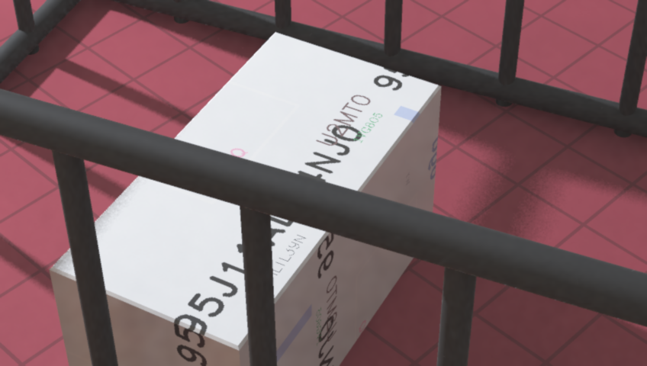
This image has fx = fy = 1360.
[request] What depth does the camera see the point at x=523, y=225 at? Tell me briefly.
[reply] The depth is 19.8 in.
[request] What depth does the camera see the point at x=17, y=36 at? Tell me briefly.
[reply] The depth is 22.4 in.
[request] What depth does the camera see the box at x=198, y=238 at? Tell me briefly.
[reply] The depth is 15.8 in.
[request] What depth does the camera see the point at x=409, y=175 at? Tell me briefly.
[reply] The depth is 17.9 in.
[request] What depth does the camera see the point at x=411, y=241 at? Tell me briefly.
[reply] The depth is 11.4 in.
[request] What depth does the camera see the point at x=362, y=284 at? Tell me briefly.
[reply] The depth is 17.6 in.
